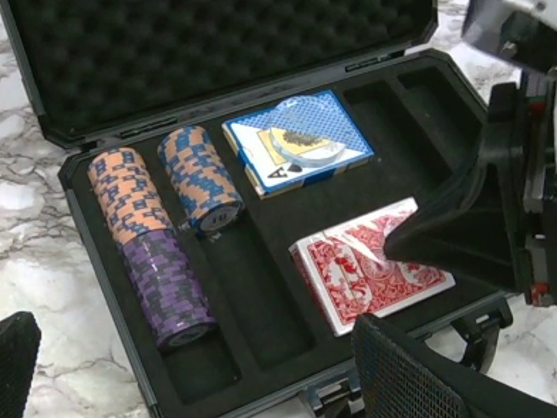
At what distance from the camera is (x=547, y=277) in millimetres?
279

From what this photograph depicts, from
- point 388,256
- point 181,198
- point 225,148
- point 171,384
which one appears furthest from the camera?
point 225,148

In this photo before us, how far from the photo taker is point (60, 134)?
0.377m

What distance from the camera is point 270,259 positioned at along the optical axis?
37.2 centimetres

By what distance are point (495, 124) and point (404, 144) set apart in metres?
0.206

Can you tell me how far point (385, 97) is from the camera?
1.538 ft

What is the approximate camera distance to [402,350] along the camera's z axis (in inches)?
4.53

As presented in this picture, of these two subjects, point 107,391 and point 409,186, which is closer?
point 107,391

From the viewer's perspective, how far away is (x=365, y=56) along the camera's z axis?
18.85 inches

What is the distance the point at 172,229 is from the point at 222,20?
171 millimetres

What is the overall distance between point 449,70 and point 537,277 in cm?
25.0

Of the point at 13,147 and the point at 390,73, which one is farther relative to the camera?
the point at 390,73

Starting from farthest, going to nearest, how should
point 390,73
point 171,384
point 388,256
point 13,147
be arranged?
point 390,73 > point 13,147 > point 388,256 > point 171,384

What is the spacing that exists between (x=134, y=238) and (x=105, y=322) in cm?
8.0

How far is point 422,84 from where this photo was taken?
19.38 inches

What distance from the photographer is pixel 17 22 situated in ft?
1.173

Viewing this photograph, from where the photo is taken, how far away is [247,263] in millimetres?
383

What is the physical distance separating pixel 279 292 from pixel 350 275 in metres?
0.048

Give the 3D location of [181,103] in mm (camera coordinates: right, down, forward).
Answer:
(-74, -79, 421)

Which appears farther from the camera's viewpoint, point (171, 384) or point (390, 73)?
point (390, 73)

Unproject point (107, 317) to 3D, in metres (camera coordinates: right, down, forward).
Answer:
(-0.122, 0.077, 0.382)

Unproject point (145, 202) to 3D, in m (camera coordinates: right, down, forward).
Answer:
(-0.086, -0.004, 0.354)

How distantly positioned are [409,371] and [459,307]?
28.6 centimetres
